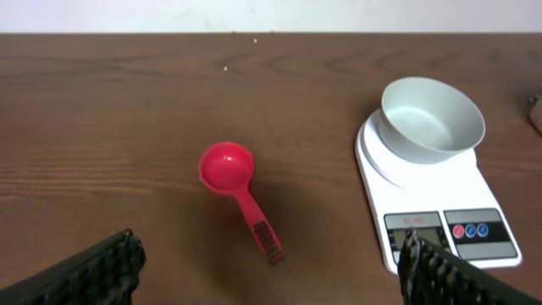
### I need the approach-axis distance from the fingertips to the white scale at <434, 198>. Report lengths in inches. No need to be exact. Reply in plain English.
Close to 8 in.

### How far ahead of your fingertips is the red scoop at <226, 163>, counting only the way the gripper faces, in inches? No need to be exact. Reply in plain English.
Approx. 9 in.

### How far left/right must the TCP travel to sit in line with the red scoop at <226, 163>, in inches? No need to be exact. Reply in plain English.
For the red scoop at <226, 163>: 2 in left.

### In this picture, the white scale at <434, 198> is left of the gripper or right? Reply in plain English.
Going by the photo, right.

